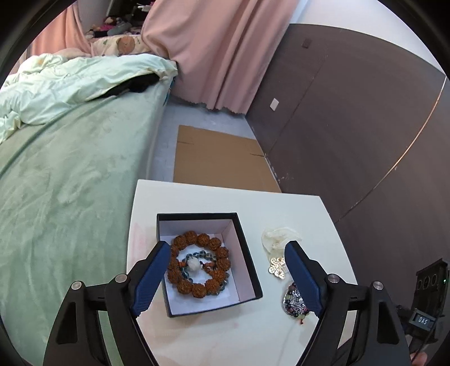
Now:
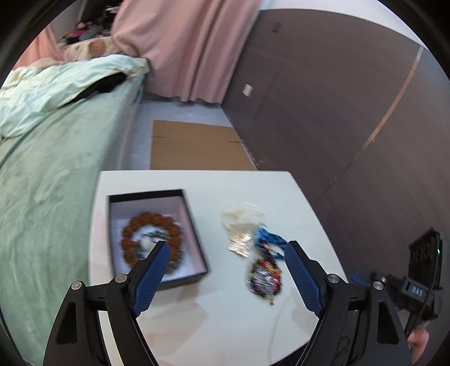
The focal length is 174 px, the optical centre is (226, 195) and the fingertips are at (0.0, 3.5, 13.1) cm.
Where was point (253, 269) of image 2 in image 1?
[288, 291]
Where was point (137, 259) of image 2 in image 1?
[182, 279]
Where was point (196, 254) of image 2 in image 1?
[247, 278]
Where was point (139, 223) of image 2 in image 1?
[185, 243]
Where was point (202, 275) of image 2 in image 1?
[252, 300]
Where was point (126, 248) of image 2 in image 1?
[171, 268]
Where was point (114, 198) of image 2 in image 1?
[164, 216]
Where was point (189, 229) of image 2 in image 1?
[241, 254]
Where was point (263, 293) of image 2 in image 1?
[295, 313]
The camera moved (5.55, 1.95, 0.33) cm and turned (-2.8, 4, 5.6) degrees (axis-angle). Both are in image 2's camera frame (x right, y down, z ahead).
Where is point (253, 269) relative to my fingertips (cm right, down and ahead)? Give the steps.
Match in image 1: (288, 291)
Lens distortion: too large to triangulate
Depth by eye: about 23.5 cm
Right of the camera: about 3.9 cm
Down from the camera: about 10.7 cm
Offset = (right, down, depth) - fingertips = (3.9, 10.7, 23.5) - (0.0, 3.5, 13.1) = (3.9, 7.2, 10.4) cm
If I closed now, would that point be between the fingertips? no
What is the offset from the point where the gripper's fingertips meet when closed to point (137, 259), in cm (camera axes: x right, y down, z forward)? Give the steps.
Match in image 1: (182, 279)
Lens distortion: too large to triangulate
Depth by eye: about 18.3 cm
Right of the camera: about -10.9 cm
Down from the camera: about 7.8 cm
Offset = (right, down, depth) - fingertips = (-10.9, 7.8, 18.3) - (0.0, 3.5, 13.1) = (-10.9, 4.3, 5.2) cm
If I closed now, would that point be between the fingertips? no
